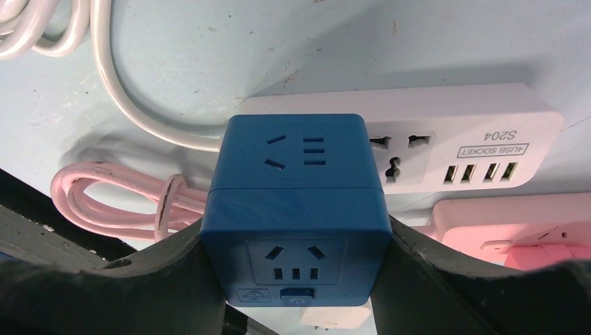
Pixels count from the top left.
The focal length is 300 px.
> Should the camera swing right or left to carry the white plastic power strip near (453,139) away from the centre of the view?
left
> If the blue plastic cube socket near (296,209) had been mistakenly moved to exactly where the white plastic power strip near (453,139) is, which way would it need to go back in the image, left or right?
left
> Suppose the photo is turned upside down. Does the blue plastic cube socket near (296,209) end up nearer the top than the white plastic power strip near (453,139)?
yes
